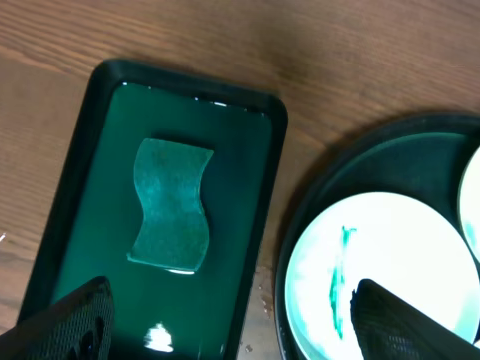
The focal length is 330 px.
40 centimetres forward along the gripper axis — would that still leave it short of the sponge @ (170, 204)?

No.

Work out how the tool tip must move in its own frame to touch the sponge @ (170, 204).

Left 6 centimetres / down 8 centimetres / forward 18 centimetres.

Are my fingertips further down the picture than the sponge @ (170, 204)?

Yes.

